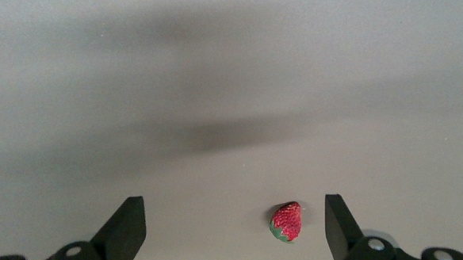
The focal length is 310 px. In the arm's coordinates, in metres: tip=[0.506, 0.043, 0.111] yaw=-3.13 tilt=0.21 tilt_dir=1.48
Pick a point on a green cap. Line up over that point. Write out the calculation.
Green cap: pixel (280, 235)
Spot straight below the gripper: (245, 112)
Offset right in the picture: about 0.033 m
Offset up in the picture: about -0.124 m
Picture right, in the arm's axes = (cos(yaw), sin(yaw)) = (cos(-3.13), sin(-3.13)) = (-1.000, -0.012)
Picture up, in the arm's axes = (-sin(yaw), cos(yaw)) = (0.012, -1.000)
Move = offset right * picture right + offset up * picture up = 0.033 * (-1.000, -0.012) + (-0.124) * (0.012, -1.000) = (-0.034, 0.124) m
Goal = tip + move = (0.506, 0.043) + (-0.034, 0.124) = (0.472, 0.167) m
Distance to move = sqrt((-0.034)^2 + 0.124^2) = 0.129 m
Already lined up (within 0.02 m)? 0.129 >= 0.02, so no
